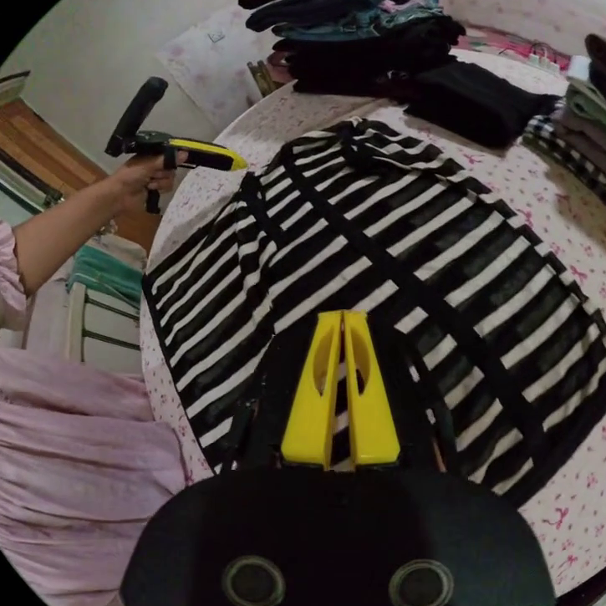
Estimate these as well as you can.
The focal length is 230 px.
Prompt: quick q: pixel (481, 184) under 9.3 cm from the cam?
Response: No.

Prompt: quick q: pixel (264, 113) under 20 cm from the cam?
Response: No.

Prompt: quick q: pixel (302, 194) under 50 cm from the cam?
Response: Yes.

